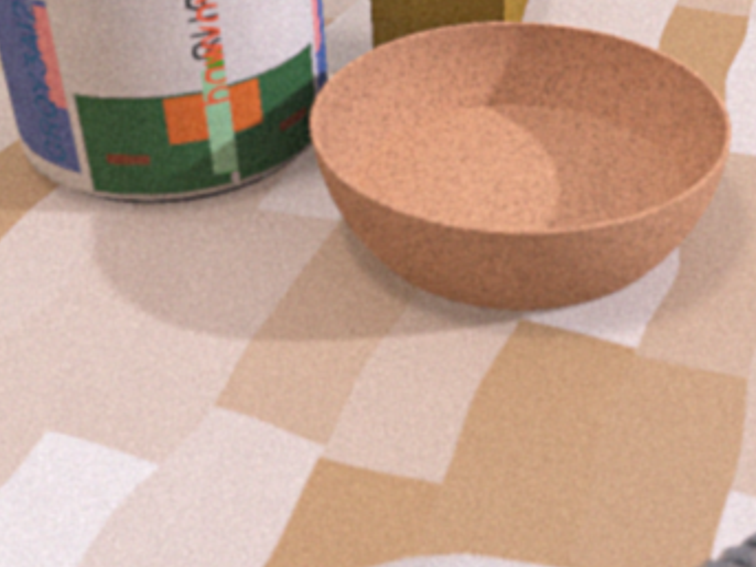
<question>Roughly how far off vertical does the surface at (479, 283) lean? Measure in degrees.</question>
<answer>24°</answer>
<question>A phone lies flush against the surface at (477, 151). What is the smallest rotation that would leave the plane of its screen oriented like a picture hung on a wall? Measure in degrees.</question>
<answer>90°</answer>
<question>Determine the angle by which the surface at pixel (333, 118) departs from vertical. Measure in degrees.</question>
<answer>11°</answer>
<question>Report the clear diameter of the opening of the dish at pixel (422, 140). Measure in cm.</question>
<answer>8.6 centimetres</answer>
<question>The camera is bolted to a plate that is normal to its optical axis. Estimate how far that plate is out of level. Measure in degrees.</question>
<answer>52°</answer>
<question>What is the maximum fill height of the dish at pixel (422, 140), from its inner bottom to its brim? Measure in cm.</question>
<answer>2.0 centimetres</answer>
